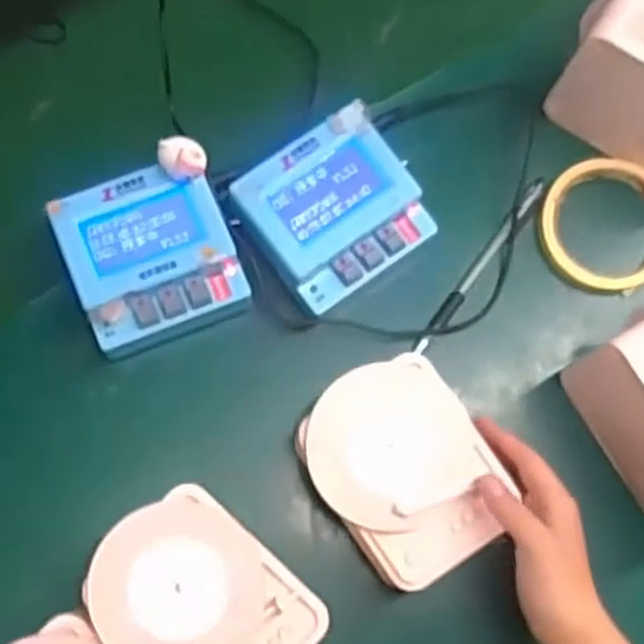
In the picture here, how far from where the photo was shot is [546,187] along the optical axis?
621 mm

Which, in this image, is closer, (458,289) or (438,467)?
(438,467)

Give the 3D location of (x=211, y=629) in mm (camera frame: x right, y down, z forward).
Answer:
(-65, 180, 492)

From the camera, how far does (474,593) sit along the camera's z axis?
58.0 centimetres

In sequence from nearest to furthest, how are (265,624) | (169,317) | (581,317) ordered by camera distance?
(265,624) → (169,317) → (581,317)

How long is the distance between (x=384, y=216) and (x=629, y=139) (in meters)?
0.182

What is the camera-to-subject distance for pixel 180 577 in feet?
1.644

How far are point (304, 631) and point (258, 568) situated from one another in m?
0.047

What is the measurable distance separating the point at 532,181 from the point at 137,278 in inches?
11.00

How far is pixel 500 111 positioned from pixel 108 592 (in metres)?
0.412

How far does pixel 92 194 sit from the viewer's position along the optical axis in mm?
568

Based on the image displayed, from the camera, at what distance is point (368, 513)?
51.8cm

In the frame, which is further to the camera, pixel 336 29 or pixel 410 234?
pixel 336 29

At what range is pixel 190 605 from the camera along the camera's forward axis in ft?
1.624

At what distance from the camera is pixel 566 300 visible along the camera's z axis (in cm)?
61.4

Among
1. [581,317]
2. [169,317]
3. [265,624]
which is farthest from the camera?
[581,317]

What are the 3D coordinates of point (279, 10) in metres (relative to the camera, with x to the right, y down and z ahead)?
(-0.031, -0.223, 0.672)

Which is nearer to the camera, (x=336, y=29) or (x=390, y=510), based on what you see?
(x=390, y=510)

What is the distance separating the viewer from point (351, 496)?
0.519 m

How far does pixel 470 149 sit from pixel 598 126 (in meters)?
0.086

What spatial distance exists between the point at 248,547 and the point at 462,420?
154 millimetres

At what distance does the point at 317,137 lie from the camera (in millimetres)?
577

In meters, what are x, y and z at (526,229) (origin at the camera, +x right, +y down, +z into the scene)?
(0.142, -0.063, 0.620)
